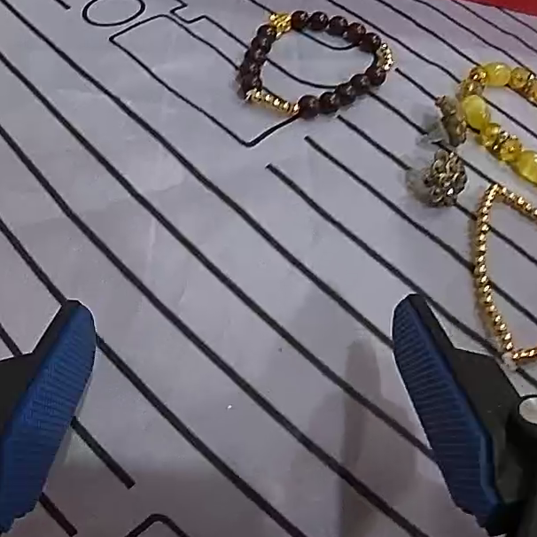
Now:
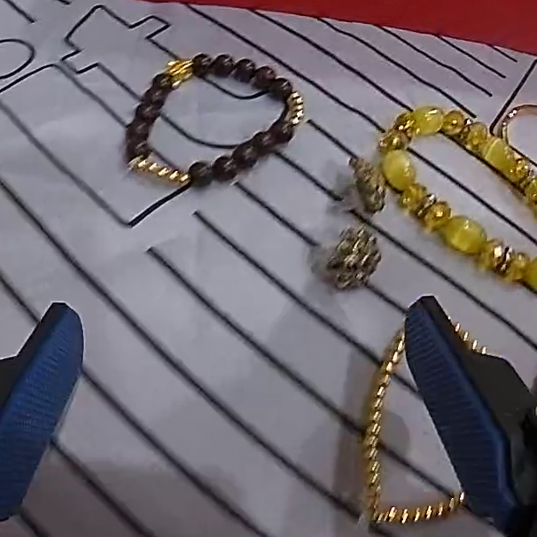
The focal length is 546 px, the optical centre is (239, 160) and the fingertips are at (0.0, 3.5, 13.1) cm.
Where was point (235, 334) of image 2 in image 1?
[348, 237]
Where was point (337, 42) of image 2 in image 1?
[414, 8]
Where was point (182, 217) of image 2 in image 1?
[294, 141]
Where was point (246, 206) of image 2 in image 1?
[349, 134]
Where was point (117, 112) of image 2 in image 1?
[227, 55]
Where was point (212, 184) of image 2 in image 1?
[318, 116]
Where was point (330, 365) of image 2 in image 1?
[429, 266]
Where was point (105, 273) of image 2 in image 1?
[229, 185]
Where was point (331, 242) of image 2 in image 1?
[424, 165]
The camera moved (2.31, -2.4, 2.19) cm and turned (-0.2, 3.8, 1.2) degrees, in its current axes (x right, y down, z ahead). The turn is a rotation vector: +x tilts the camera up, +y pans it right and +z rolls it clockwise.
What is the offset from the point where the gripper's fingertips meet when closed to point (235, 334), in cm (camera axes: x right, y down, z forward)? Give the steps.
Same point in image 1: (348, 237)
Lens distortion: small
Corrected for the turn = (348, 237) rotated by (0.2, -3.8, -1.2) degrees = (312, 232)
Shift in y = 232 − 334 = -102 px
Pixels from centre = 232 − 160 = 72 px
Depth = (focal length × move down − pixels from centre × move ahead) / shift = (546 × (-2.4) − 72 × 2.19) / (-102) = (-1310.4 − 157.68) / (-102) = -1468.08 / (-102) = 14.4 cm
Right of the camera ≈ -0.1 cm
Down from the camera ≈ 4.8 cm
Offset = (right, down, depth) − fingertips = (-0.1, 4.8, 14.4) − (0.0, 3.5, 13.1) = (-0.1, 1.3, 1.3) cm
If I closed now, would that point be between the fingertips? maybe
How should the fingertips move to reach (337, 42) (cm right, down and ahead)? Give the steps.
Same point in image 1: (414, 8)
Lens distortion: too large to triangulate
Estimated depth ≈ 22.4 cm
Right of the camera ≈ 4.1 cm
Down from the camera ≈ -5.0 cm
Offset = (right, down, depth) − fingertips = (4.1, -5.0, 22.4) − (0.0, 3.5, 13.1) = (4.1, -8.5, 9.3) cm
If I closed now, would that point be between the fingertips? no
